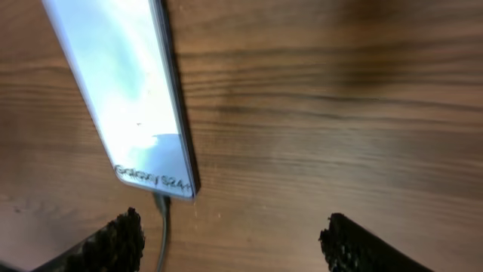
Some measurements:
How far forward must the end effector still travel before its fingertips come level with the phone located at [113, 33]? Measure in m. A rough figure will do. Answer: 0.07 meters
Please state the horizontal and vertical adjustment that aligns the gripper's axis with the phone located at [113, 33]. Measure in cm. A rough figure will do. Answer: left 7 centimeters and up 7 centimeters
